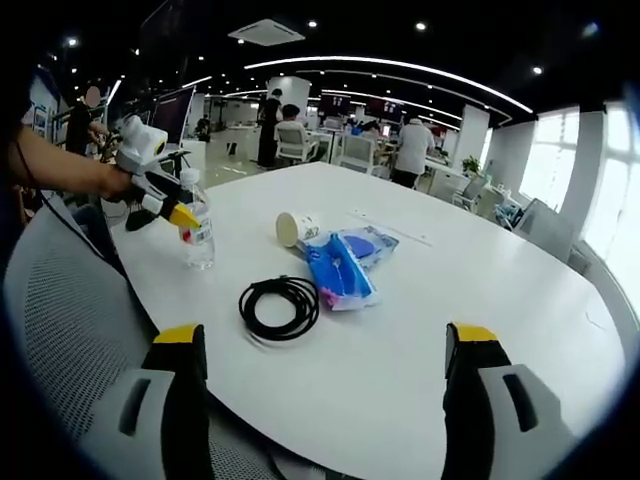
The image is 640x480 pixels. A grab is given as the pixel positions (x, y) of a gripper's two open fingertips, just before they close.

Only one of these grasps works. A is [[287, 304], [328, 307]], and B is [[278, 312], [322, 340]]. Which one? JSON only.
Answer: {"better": "B", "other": "blocked"}

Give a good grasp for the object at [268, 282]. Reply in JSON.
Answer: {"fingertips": [[271, 302], [275, 274]]}

